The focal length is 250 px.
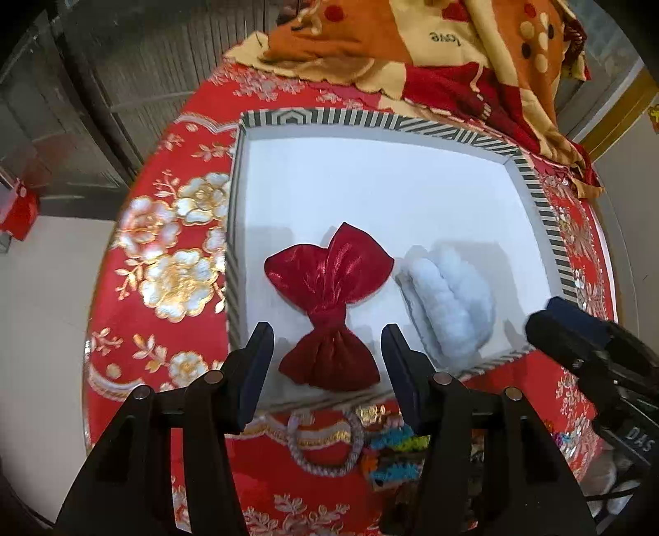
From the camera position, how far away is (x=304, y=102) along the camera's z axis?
24.8cm

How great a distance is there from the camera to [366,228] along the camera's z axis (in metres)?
0.197

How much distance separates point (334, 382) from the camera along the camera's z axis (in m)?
0.144

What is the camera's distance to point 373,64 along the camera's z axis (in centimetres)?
25.1

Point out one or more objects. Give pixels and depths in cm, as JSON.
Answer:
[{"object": "striped-rim white tray", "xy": [536, 194], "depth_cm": 21.9}, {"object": "shiny red fabric bow", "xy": [330, 305], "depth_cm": 15.4}]

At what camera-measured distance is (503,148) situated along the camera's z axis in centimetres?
23.2

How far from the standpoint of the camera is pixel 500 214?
22.8 centimetres

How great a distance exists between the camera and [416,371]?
8.2 cm

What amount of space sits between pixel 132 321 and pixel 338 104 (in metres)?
0.301

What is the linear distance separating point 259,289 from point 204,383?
0.339ft

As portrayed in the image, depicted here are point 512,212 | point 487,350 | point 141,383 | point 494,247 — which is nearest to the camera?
point 141,383

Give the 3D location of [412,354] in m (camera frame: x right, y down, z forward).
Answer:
(0.034, 0.033, 0.092)

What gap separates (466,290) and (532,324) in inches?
2.08

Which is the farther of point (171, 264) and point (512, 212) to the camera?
point (512, 212)

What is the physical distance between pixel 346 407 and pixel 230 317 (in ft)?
0.272

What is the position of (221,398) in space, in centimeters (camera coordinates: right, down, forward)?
(-3.4, 4.2, 7.0)

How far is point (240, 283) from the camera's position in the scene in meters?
0.164
